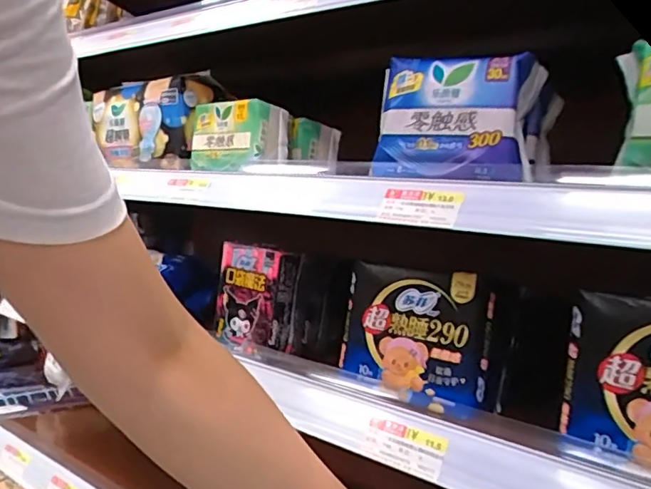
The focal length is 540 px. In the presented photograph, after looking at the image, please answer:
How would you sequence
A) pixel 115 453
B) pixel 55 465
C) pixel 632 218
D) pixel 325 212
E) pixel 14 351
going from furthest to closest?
pixel 14 351 > pixel 115 453 > pixel 55 465 > pixel 325 212 > pixel 632 218

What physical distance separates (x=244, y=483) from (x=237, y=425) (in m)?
0.040

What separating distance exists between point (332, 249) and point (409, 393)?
21.7 cm

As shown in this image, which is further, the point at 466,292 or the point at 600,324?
the point at 466,292

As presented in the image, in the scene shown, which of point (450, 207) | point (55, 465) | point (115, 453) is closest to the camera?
point (450, 207)

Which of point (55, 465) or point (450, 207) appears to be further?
point (55, 465)

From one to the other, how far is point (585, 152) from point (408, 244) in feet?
0.622

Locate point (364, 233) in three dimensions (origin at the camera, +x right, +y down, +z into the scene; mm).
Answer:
(42, -12, 583)

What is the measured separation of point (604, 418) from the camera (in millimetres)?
342

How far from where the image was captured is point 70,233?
26.3 cm

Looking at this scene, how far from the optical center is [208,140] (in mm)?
570

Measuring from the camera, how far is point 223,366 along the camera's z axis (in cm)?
34.7

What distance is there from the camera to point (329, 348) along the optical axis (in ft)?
1.956

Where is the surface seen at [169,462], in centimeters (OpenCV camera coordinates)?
(-9.7, 13.6, 33.6)

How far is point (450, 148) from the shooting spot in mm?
404

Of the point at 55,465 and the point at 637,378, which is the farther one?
the point at 55,465

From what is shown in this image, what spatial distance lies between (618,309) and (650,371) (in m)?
0.042

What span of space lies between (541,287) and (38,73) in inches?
14.03

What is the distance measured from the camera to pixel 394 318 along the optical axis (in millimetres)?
450

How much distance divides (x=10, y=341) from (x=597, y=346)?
1.297 m

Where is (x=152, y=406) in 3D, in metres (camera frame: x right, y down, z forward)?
(-0.103, 0.096, 0.319)

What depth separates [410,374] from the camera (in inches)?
17.29

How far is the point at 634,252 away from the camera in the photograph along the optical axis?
1.078 ft
